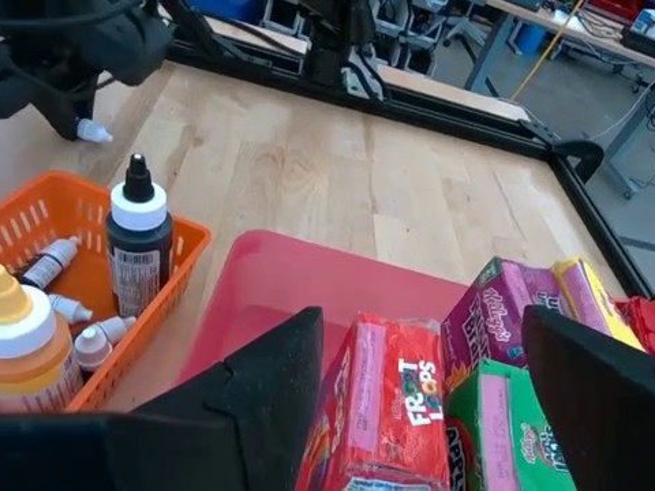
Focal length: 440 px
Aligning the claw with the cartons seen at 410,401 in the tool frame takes 0.1 cm to the right and 6.3 cm down.
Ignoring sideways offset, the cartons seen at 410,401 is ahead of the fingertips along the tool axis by 4.6 cm.
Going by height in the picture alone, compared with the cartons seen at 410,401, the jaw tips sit higher.
